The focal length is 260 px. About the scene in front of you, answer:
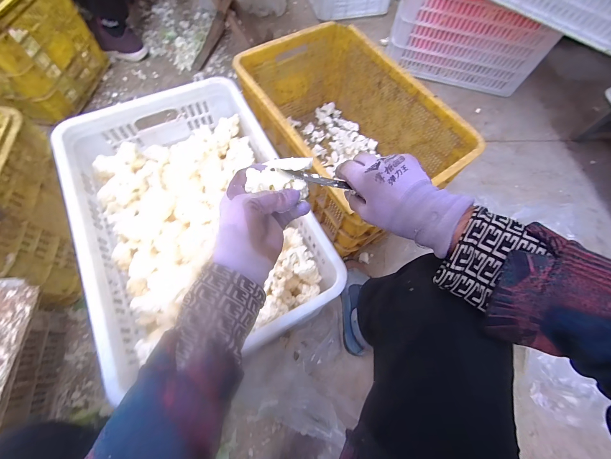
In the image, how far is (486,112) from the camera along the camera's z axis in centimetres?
105.3

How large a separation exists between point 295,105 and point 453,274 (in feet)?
2.697

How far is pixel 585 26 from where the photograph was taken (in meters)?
0.734

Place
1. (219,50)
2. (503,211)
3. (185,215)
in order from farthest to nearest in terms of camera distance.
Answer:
1. (219,50)
2. (503,211)
3. (185,215)

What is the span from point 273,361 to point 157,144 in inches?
22.40

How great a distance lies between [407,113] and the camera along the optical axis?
0.696 meters

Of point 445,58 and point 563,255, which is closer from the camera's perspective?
point 563,255

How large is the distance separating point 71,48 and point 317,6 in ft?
3.392

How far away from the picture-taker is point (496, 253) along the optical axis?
227 millimetres

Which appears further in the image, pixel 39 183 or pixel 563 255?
pixel 39 183

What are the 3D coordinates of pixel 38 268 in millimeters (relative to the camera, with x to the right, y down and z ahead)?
(-565, 81, 550)

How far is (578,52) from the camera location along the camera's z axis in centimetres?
115.3

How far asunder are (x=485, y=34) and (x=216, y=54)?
3.438ft

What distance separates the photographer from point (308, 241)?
519mm

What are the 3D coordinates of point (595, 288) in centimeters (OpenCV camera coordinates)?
(22.0, 4.4, 19.8)

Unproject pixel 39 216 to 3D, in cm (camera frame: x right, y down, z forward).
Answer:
(-57.6, -2.9, 56.3)

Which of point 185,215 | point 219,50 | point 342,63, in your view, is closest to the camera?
point 185,215

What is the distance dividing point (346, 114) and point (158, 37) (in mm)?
938

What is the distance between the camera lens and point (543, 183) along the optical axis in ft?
3.039

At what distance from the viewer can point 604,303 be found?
19.6 cm

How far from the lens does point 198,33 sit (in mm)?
1167

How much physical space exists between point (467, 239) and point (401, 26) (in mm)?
1092

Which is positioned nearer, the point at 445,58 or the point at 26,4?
the point at 26,4
